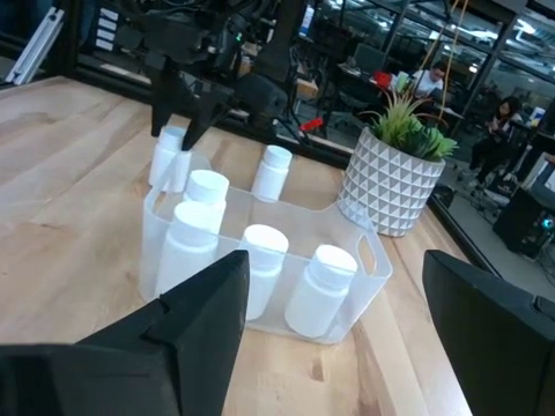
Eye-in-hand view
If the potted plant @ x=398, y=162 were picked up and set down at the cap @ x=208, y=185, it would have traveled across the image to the left.
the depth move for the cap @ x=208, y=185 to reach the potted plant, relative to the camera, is farther
